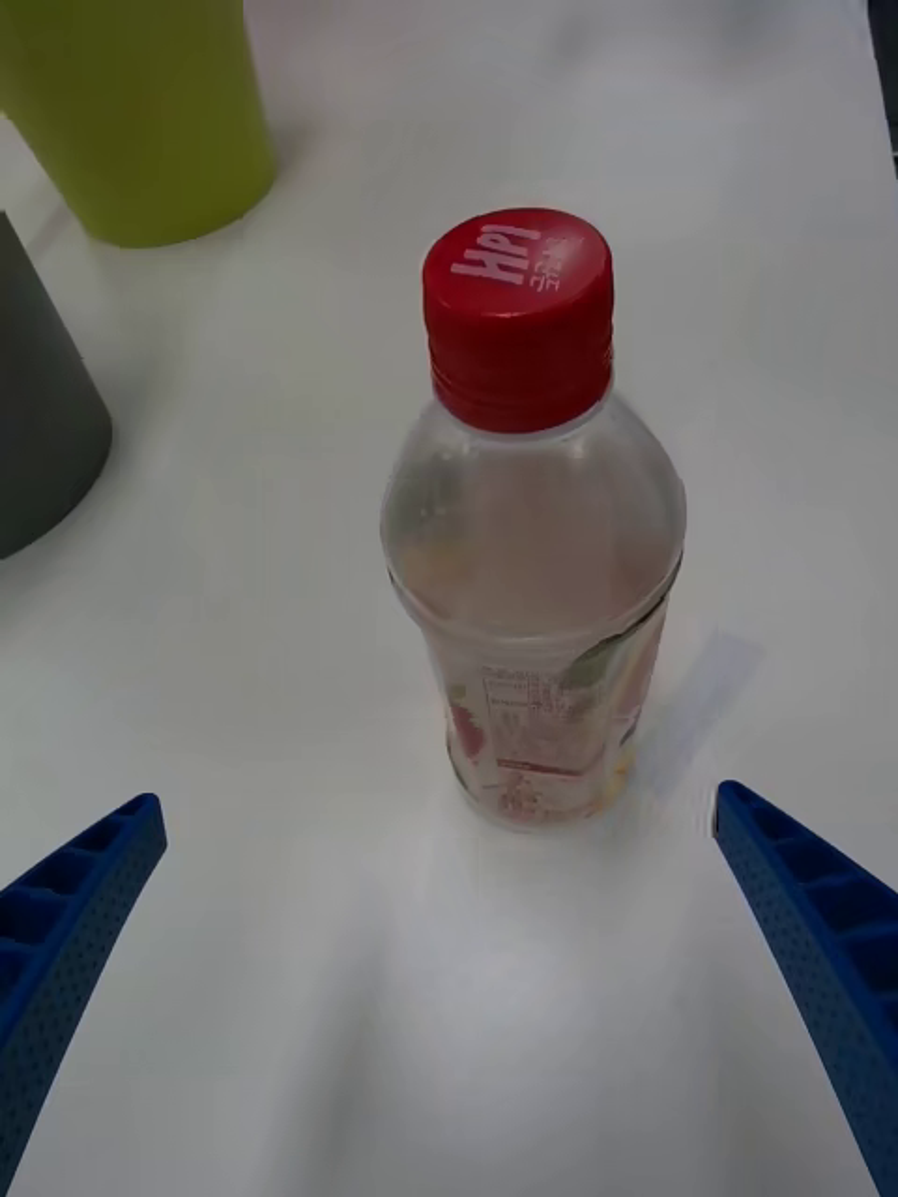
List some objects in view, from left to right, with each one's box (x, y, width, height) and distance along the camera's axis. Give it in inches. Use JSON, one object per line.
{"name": "green cup", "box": [0, 0, 275, 247], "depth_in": 17.8}
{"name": "dark gray cup", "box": [0, 213, 112, 344], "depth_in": 14.4}
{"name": "plastic bottle with red cap", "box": [382, 209, 303, 618], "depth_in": 5.4}

